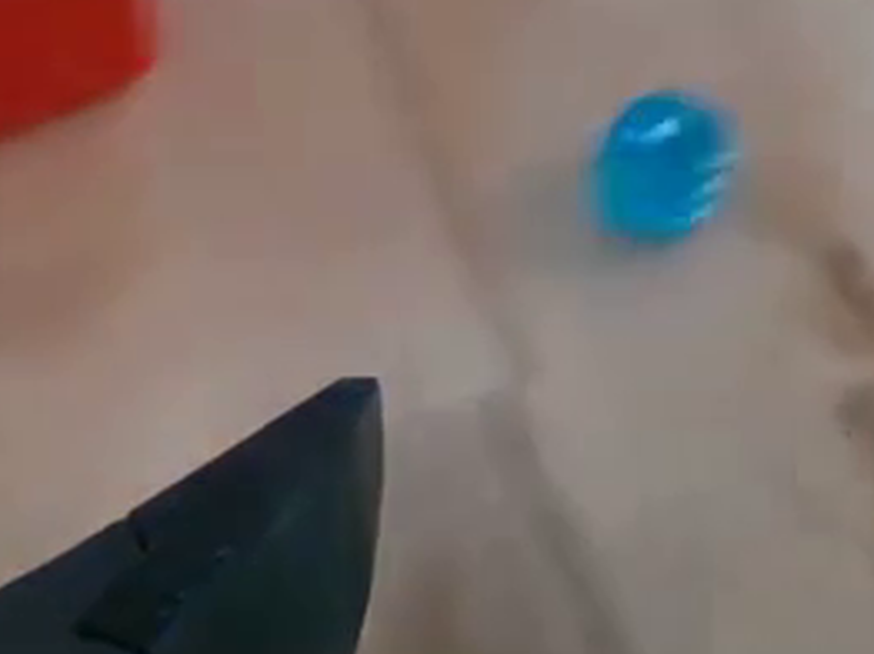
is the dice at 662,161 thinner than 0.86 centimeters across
No.
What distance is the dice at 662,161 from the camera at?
~0.141 meters.
